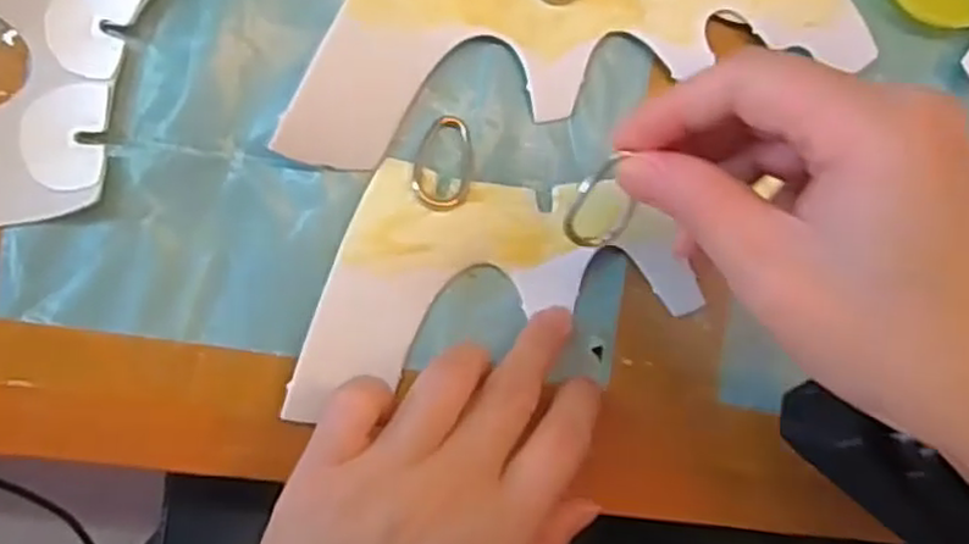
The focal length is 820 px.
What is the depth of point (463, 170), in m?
0.285
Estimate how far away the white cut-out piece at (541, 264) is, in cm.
29.1
